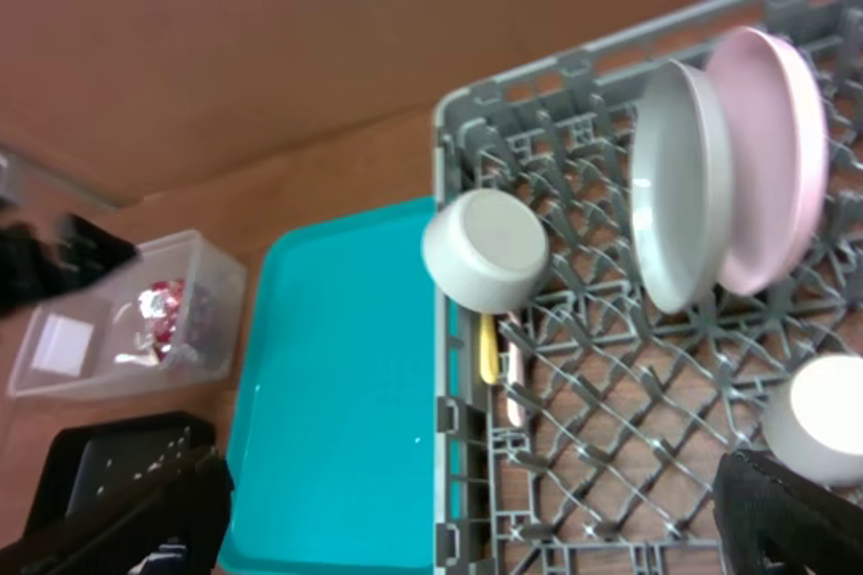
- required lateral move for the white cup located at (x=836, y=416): right
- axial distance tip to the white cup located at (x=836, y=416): 17 cm
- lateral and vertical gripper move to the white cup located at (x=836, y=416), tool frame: right 21 cm, down 12 cm
